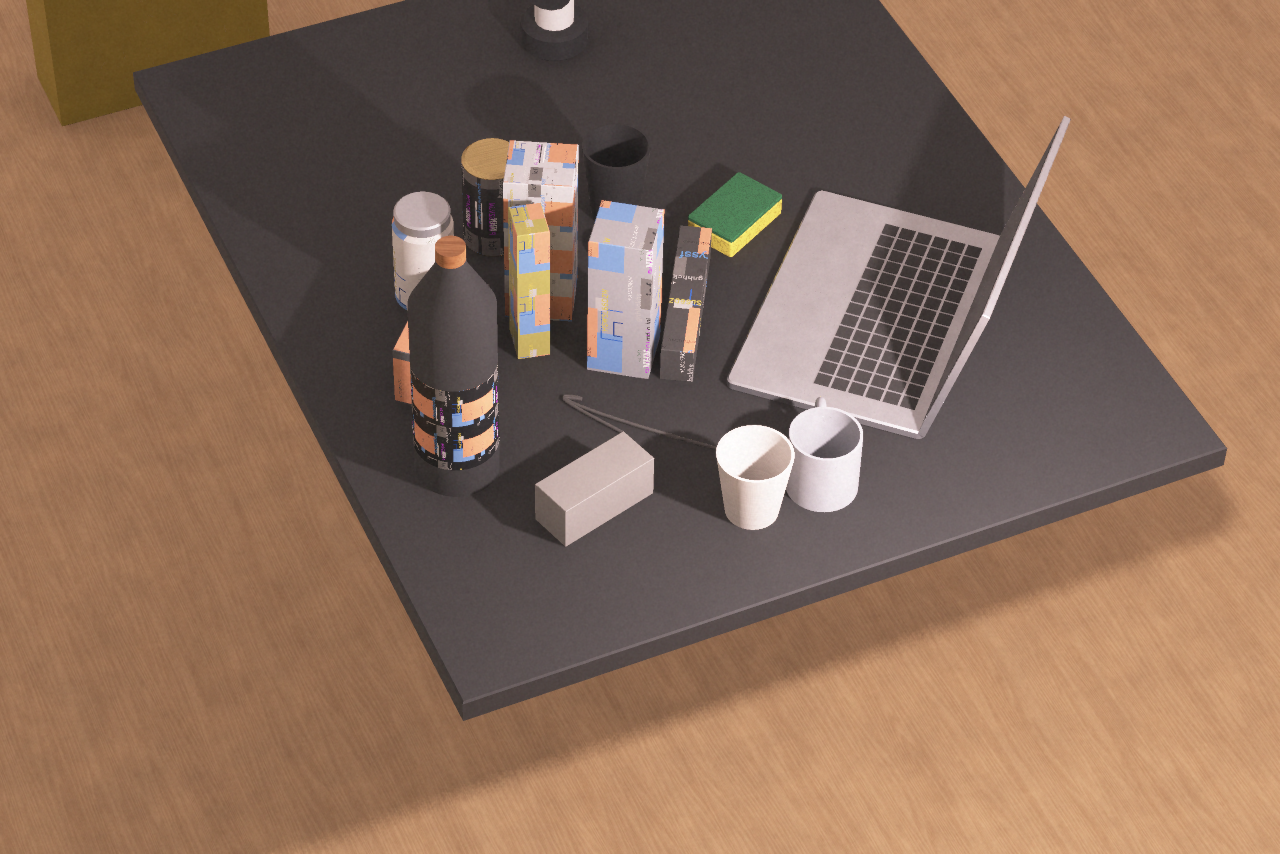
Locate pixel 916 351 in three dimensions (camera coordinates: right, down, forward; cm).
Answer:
(29.5, -8.1, 347.5)

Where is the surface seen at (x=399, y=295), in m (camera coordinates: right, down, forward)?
(-0.259, -0.142, 3.507)

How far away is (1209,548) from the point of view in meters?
4.359

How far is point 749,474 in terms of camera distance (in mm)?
3333

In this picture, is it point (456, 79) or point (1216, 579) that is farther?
point (1216, 579)

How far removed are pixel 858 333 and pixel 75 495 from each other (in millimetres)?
1350

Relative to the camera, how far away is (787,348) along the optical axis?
3.476 meters

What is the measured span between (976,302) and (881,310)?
0.122m

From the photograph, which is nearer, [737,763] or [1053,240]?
[1053,240]

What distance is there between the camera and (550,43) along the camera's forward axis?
378.7cm

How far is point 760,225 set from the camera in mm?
3607

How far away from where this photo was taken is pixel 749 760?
4099 millimetres

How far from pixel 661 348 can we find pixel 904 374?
0.853ft

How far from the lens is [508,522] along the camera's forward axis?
3313 mm

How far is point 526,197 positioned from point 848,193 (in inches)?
17.67

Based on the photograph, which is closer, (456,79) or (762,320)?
(762,320)

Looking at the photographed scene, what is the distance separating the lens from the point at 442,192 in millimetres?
3652
